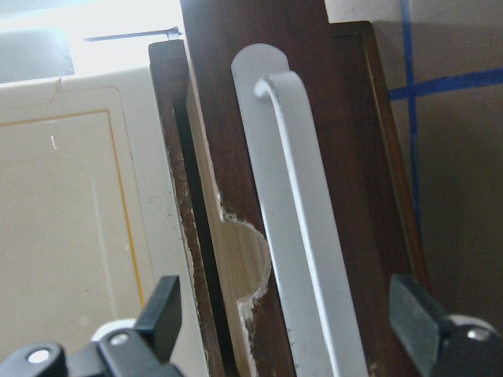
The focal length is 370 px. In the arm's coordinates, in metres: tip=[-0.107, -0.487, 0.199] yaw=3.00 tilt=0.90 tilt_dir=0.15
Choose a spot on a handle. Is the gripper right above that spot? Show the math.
Handle: pixel (281, 140)
Going straight down, the gripper lands at: (303, 265)
Error right in the picture ≈ -0.028 m
Error up in the picture ≈ 0.049 m
Picture right, in the arm's axes = (cos(yaw), sin(yaw)) = (cos(3.00), sin(3.00)) = (-0.990, 0.141)
Picture up, in the arm's axes = (-sin(yaw), cos(yaw)) = (-0.141, -0.990)
Move = error right × picture right + error up × picture up = -0.028 × (-0.990, 0.141) + 0.049 × (-0.141, -0.990) = (0.021, -0.052) m
New position = tip + move = (-0.107, -0.487) + (0.021, -0.052) = (-0.086, -0.539) m
Distance to move = √(0.021² + (-0.052)²) = 0.056 m
Lined up (within 0.02 m)? 0.056 ≥ 0.02, so no
